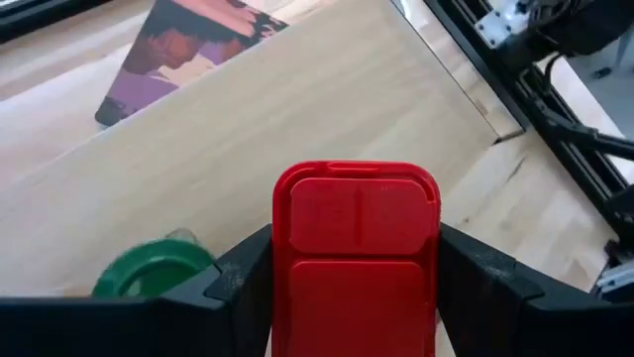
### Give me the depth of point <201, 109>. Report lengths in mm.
231 millimeters, roughly.

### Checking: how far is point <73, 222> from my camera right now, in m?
About 0.193 meters.

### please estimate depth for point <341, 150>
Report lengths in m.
Point <341, 150> sits about 0.260 meters away.

